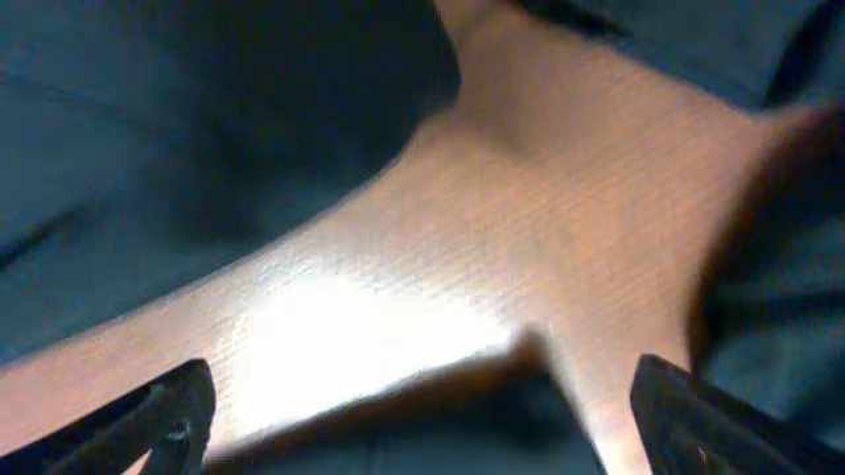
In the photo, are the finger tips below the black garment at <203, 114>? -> yes
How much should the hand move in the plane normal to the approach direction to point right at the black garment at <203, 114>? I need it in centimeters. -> left: 6.5 cm and up: 5.1 cm
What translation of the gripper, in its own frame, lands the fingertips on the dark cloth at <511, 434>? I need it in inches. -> right: 1.4 in, down: 2.5 in and forward: 1.7 in
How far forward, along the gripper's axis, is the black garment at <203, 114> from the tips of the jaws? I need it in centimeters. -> 6.1 cm
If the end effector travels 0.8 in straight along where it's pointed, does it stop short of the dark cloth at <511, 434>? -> yes
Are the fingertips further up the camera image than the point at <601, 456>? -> yes
